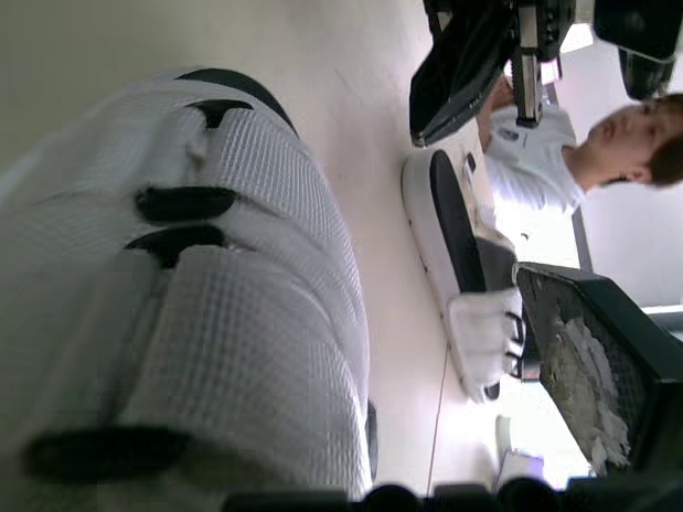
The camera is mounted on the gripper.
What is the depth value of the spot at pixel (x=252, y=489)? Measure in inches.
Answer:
2.7 inches
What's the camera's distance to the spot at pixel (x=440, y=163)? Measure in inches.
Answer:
13.2 inches
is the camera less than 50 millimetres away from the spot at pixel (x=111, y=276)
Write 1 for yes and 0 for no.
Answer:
0
